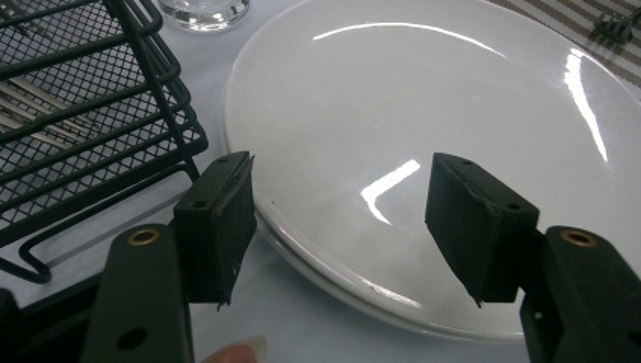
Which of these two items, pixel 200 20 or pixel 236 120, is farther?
pixel 200 20

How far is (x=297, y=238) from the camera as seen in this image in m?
0.11

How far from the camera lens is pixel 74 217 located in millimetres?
126

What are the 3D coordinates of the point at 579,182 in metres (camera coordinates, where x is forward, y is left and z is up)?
(0.156, -0.124, 0.000)

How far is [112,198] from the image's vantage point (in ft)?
0.43

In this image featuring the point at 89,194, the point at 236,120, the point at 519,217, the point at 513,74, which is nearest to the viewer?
the point at 519,217

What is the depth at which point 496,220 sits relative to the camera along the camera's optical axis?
0.07 meters

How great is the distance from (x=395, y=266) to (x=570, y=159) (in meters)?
0.11

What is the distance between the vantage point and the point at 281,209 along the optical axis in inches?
5.23

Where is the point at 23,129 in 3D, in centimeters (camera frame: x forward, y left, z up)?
(8.3, 7.6, 1.3)

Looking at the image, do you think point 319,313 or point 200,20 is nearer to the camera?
point 319,313

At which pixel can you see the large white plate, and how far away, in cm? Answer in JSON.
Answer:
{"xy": [422, 129], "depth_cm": 16.9}

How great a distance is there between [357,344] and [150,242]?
0.275ft

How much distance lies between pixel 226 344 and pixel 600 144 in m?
0.20

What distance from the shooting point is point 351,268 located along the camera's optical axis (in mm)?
124

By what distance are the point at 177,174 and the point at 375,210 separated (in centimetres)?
8.9

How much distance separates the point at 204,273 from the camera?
70mm

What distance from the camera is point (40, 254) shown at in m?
0.12
